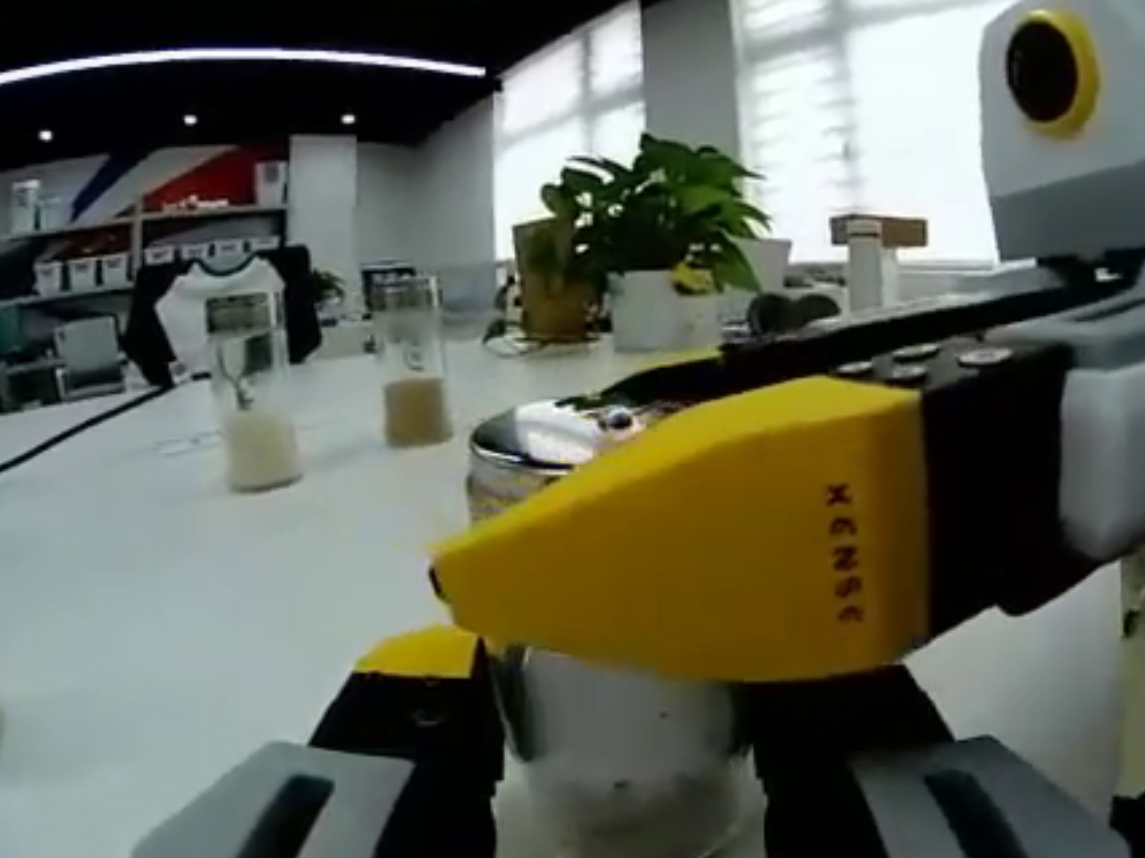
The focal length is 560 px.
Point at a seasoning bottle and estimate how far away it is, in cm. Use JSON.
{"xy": [248, 336], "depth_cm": 28.2}
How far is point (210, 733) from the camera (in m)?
0.099
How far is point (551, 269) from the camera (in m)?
0.878
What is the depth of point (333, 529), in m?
0.247
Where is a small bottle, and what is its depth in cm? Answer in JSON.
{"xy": [408, 298], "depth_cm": 38.5}
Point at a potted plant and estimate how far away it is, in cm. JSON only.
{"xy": [652, 229], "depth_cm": 89.1}
